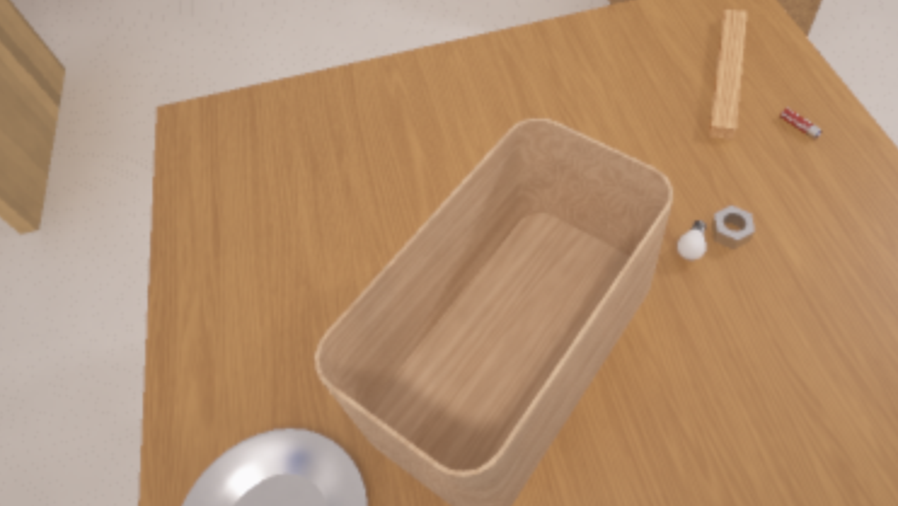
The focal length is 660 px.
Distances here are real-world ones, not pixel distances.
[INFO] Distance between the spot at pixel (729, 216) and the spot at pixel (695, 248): 7 centimeters
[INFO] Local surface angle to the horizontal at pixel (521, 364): 0 deg
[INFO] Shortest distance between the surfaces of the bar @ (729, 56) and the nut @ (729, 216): 11 centimeters
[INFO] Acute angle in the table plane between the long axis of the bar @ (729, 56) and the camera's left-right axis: 72 deg
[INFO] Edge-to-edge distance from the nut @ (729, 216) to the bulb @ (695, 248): 1 centimeter
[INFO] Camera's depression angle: 57 deg
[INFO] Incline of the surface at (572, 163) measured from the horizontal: 90 deg
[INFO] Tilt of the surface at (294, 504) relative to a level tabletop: 0 deg
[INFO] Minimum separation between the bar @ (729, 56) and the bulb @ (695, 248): 14 centimeters
